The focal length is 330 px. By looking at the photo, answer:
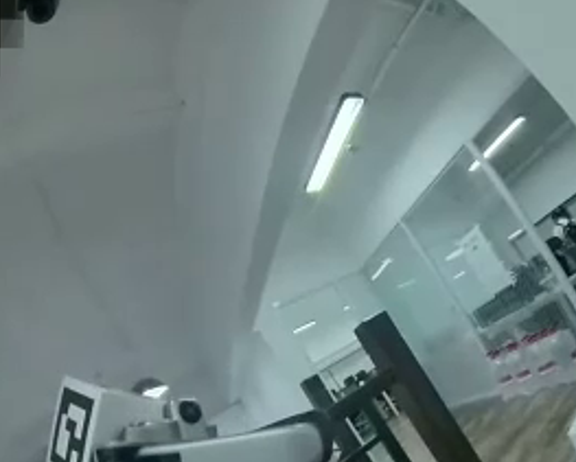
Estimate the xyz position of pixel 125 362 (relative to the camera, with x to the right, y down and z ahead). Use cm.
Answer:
(-223.6, 157.0, 429.0)

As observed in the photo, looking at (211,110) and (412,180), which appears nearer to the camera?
(211,110)

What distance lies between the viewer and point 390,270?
3.952 metres

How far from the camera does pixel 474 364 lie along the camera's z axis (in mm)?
3006

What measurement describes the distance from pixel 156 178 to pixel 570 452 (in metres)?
3.758

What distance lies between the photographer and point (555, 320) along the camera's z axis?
215.8 cm

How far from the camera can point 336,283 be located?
436.3cm

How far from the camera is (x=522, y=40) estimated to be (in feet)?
2.036

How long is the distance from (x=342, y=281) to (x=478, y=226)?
2078mm

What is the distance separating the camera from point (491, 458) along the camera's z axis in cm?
160.5

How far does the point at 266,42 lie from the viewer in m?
1.481

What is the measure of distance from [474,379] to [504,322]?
0.939m

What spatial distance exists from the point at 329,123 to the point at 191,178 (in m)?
1.196

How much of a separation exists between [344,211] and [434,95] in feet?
5.871

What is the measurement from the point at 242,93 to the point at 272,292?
106.14 inches

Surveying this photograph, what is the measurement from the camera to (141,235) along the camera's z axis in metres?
3.608

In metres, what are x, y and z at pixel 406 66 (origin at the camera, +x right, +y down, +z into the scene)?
(0.873, -1.412, 2.674)

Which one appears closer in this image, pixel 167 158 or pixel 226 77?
pixel 226 77

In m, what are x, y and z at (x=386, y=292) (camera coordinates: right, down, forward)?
(1.238, 0.759, 4.107)

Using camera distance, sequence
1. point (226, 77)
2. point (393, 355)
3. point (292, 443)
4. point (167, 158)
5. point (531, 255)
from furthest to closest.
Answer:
point (167, 158) → point (531, 255) → point (226, 77) → point (393, 355) → point (292, 443)

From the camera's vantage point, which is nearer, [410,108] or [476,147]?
[476,147]

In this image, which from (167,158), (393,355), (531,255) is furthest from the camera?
(167,158)

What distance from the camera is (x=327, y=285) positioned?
432.8 cm
